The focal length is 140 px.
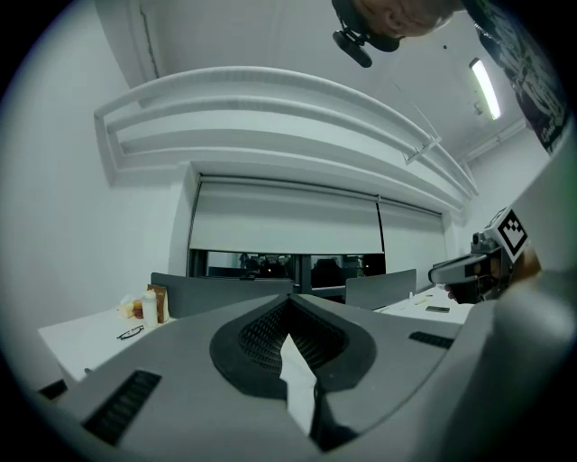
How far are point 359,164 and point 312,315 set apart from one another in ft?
4.533

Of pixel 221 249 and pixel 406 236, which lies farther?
pixel 406 236

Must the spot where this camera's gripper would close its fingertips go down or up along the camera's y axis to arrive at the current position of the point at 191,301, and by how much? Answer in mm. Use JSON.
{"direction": "down", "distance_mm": 325}

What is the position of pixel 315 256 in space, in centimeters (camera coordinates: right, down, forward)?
(23.6, 23.0, 113.0)

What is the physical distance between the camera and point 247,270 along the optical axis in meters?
1.091

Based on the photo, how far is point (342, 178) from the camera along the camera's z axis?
3.483 ft

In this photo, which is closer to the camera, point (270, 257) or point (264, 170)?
point (264, 170)

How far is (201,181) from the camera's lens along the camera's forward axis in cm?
100.5

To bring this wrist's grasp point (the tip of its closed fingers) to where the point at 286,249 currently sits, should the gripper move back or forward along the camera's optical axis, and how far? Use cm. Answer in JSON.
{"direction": "forward", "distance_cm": 91.7}

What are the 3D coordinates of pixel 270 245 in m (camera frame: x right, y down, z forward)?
(-0.130, 0.122, 1.010)

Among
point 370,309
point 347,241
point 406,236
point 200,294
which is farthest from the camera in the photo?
point 406,236

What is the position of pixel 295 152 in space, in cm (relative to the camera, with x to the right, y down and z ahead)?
(6.4, -61.7, 100.6)

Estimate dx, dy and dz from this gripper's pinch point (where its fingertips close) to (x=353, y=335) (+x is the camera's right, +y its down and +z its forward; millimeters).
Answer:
(24, -3, -58)

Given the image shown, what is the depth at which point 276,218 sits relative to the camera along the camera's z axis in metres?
1.066

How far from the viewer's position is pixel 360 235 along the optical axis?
1180 millimetres

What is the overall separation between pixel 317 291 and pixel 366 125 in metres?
1.342

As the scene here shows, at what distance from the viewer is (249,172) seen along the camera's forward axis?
3.334ft

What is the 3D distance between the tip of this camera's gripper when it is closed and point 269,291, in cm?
62.5

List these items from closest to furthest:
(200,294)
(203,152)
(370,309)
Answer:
1. (200,294)
2. (370,309)
3. (203,152)

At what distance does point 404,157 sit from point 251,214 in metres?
1.592

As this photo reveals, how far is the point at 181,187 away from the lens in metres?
0.770

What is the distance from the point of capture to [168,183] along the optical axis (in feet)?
2.482

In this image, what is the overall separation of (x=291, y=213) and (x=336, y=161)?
61.2 centimetres

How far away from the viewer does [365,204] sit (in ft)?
4.192

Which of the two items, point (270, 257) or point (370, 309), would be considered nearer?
point (370, 309)

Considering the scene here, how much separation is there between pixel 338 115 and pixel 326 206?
71.6 cm

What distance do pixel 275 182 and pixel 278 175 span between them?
64 mm
